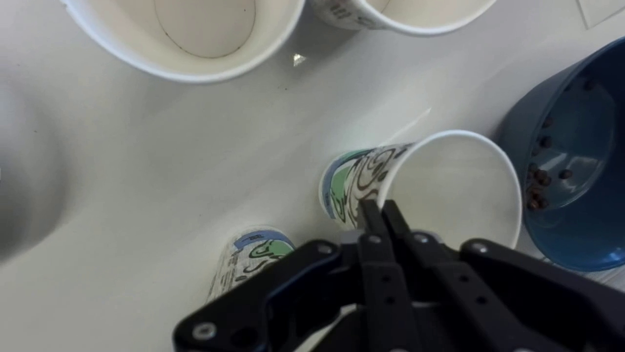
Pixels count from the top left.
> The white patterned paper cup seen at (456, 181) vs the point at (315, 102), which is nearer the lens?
The white patterned paper cup seen at (456, 181)
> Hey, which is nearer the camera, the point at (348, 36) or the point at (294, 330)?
The point at (294, 330)
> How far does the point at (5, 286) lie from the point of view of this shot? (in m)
0.253 m
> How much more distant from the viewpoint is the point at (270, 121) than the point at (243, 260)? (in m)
0.039 m
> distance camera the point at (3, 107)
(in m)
0.221 m
